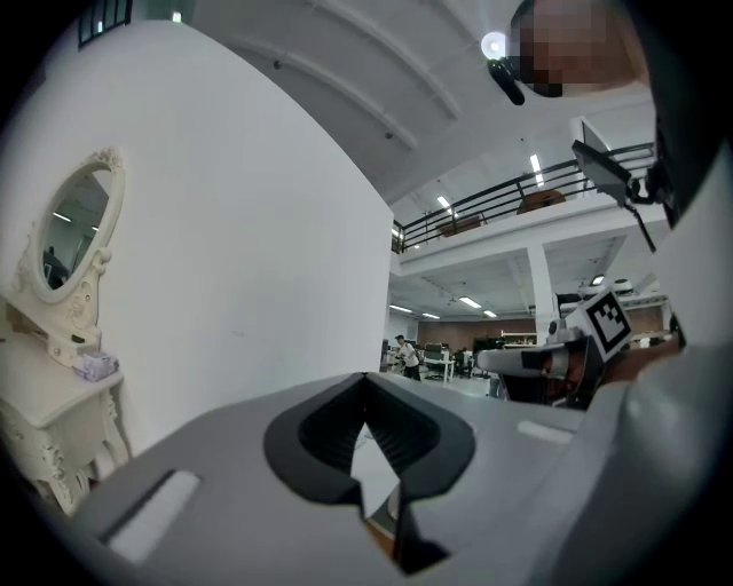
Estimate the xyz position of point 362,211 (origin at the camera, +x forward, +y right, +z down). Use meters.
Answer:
(1.071, -0.019, -0.540)

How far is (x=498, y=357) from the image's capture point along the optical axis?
0.160m

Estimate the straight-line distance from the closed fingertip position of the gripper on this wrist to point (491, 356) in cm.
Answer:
15.3

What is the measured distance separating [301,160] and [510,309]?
272.91 inches

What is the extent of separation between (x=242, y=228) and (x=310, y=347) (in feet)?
2.015

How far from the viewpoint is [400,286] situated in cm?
464.5

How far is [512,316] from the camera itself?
5001 mm

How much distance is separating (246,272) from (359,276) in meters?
0.577

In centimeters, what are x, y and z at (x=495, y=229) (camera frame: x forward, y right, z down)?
(206.3, 186.5, -91.9)

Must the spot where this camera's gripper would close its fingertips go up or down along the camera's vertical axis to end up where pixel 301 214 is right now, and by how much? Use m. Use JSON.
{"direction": "up", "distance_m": 0.455}

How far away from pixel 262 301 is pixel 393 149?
18.025 feet

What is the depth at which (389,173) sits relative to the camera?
4.761m

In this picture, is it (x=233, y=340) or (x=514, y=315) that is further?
(x=514, y=315)

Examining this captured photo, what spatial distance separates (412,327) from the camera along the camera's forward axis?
217.70 inches

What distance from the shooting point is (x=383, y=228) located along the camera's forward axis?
117.8 centimetres

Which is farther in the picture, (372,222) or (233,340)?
(372,222)

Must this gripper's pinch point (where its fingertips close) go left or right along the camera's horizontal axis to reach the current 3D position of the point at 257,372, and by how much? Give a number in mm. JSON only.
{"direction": "left", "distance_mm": 449}

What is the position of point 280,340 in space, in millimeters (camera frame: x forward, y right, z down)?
(682, -364, 202)

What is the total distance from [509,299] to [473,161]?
416.7 cm

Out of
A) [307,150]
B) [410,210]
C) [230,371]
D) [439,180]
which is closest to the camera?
[230,371]

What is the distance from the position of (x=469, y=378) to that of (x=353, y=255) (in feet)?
20.897

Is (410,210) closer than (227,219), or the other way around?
(227,219)

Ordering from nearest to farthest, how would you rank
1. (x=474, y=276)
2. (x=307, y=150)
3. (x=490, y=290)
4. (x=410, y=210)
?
(x=307, y=150) → (x=474, y=276) → (x=490, y=290) → (x=410, y=210)

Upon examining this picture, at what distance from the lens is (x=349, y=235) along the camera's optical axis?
985mm

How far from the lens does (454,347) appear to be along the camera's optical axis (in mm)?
5518

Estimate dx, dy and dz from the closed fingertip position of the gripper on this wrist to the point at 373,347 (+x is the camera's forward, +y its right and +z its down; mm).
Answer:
(883, 42, 266)

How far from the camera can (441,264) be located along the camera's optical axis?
275.8 cm
